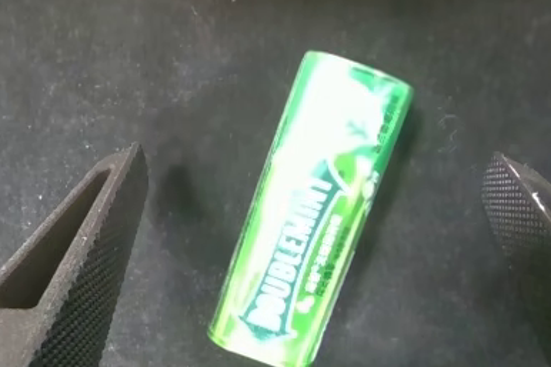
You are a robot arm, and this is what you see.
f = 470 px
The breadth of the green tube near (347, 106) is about 0.028 m.
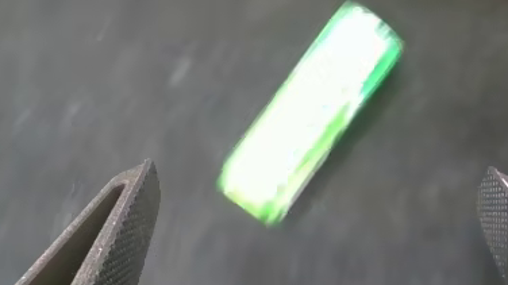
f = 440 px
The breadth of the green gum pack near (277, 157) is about 0.030 m.
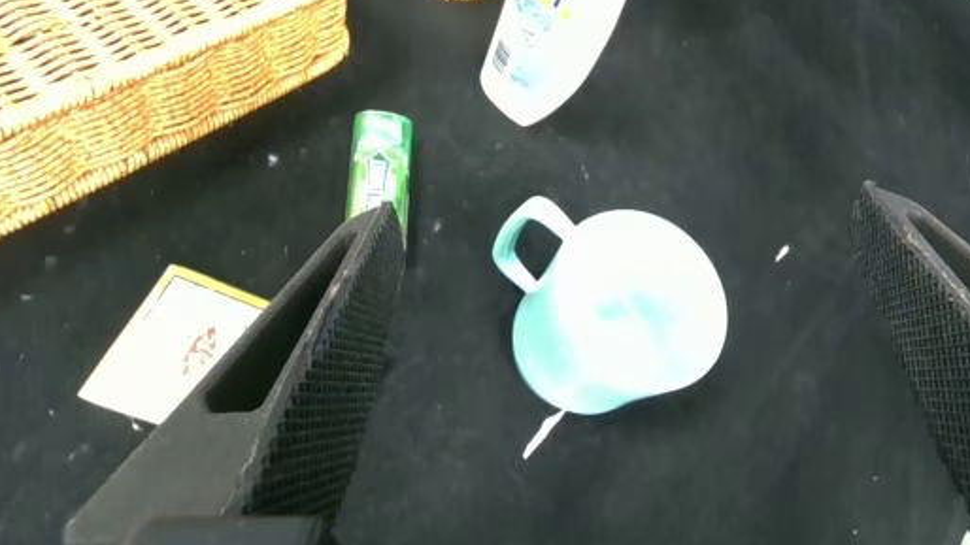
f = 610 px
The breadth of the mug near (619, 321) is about 0.096 m.
